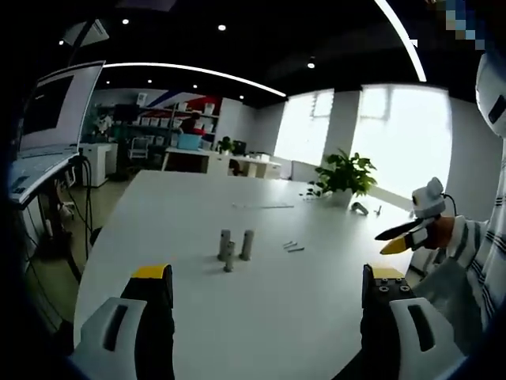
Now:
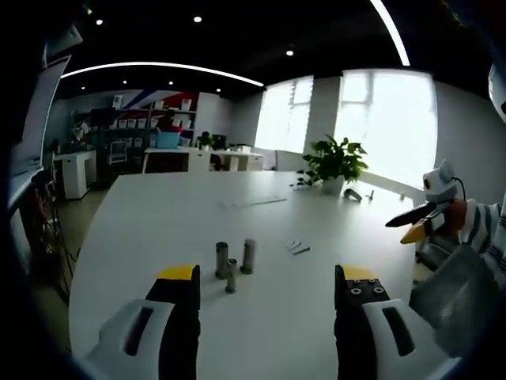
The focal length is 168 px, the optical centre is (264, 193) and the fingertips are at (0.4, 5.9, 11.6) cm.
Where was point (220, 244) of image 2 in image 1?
[224, 230]
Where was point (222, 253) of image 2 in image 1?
[225, 238]
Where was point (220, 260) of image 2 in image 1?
[223, 244]
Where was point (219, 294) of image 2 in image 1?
[218, 271]
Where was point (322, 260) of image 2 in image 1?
[315, 260]
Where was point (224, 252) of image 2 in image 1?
[227, 236]
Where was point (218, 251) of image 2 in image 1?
[222, 235]
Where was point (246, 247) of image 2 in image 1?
[245, 236]
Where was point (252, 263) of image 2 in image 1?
[249, 251]
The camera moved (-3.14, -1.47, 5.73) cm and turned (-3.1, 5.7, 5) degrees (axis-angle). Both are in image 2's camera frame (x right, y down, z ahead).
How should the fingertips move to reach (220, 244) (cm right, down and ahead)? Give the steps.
In image 1: (224, 230)
Lens distortion: small
Without the rotation = (224, 230) rotated by (3.1, -5.7, -5) degrees = (210, 226)
Shift in y = 226 - 244 = -18 px
Pixels from centre = 226 - 193 = 33 px
Depth = (focal length * move down - pixels from centre * move ahead) / shift = (168 * (-1.47) - 33 * 5.73) / (-18) = (-246.96 - 189.09) / (-18) = -436.05 / (-18) = 24.2 cm
Right of the camera ~ -6.8 cm
Down from the camera ~ 7.8 cm
From the fingertips = (right, down, depth) - fingertips = (-6.8, 7.8, 24.2) - (0.4, 5.9, 11.6) = (-7.2, 1.9, 12.6) cm
If I closed now, would that point be between the fingertips? no
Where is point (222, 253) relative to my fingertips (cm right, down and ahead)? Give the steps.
In image 1: (225, 238)
Lens distortion: small
Without the rotation = (225, 238) rotated by (3.1, -5.7, -5) degrees = (211, 233)
Shift in y = 233 - 253 = -20 px
Pixels from centre = 233 - 193 = 40 px
Depth = (focal length * move down - pixels from centre * move ahead) / shift = (168 * (-1.47) - 40 * 5.73) / (-20) = (-246.96 - 229.2) / (-20) = -476.16 / (-20) = 23.8 cm
Right of the camera ~ -6.4 cm
Down from the camera ~ 9.2 cm
From the fingertips = (right, down, depth) - fingertips = (-6.4, 9.2, 23.8) - (0.4, 5.9, 11.6) = (-6.8, 3.3, 12.2) cm
If I closed now, would that point be between the fingertips? no
